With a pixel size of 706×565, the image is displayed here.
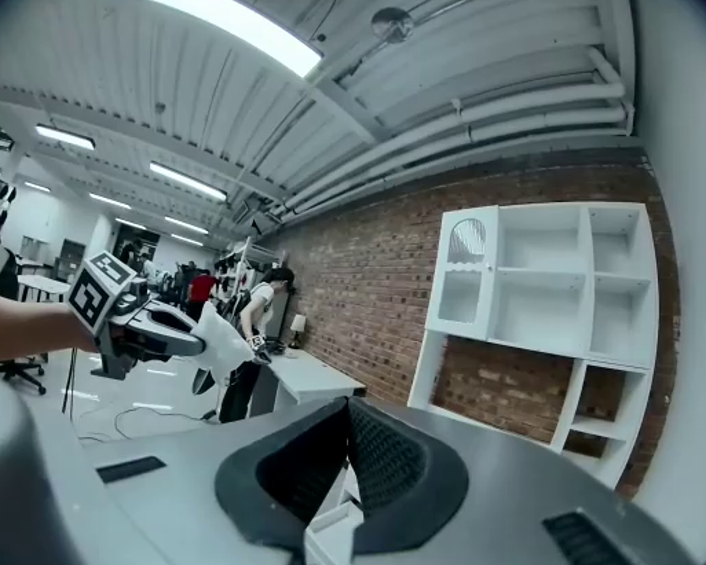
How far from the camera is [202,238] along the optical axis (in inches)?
187.23

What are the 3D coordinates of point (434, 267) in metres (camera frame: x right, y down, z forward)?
(0.567, -0.110, 1.405)

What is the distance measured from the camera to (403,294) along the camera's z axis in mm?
1526

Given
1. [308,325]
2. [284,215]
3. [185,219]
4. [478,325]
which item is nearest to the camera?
[478,325]

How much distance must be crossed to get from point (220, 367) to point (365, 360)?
1476 mm

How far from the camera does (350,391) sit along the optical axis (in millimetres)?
1404

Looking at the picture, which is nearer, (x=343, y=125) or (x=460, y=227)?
(x=460, y=227)

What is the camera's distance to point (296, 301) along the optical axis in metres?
2.61

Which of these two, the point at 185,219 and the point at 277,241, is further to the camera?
the point at 185,219

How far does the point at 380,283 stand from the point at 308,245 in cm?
144.1

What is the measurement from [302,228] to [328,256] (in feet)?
3.32

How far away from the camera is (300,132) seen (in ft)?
6.17

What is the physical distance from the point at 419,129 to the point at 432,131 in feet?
0.32

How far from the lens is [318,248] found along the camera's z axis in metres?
2.58

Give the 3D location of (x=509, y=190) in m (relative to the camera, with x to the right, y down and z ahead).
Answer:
(1.022, -0.620, 1.130)

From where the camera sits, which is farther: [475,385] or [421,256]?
[421,256]

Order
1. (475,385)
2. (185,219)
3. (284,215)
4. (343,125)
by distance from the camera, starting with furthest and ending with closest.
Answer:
(185,219)
(284,215)
(343,125)
(475,385)

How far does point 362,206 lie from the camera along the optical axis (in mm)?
2183

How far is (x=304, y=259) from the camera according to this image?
2763 millimetres

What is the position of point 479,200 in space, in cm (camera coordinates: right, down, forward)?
(86.9, -58.1, 127.4)

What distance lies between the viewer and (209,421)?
55.57 inches

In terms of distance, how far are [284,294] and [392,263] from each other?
1.59 meters

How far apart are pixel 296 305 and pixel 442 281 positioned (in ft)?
6.53
